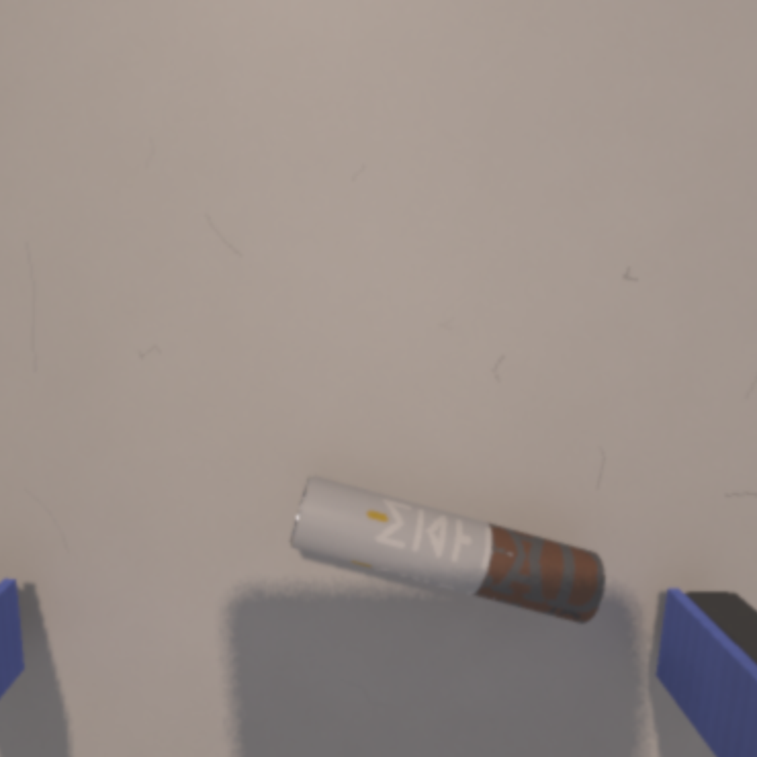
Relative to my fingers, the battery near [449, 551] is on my right.
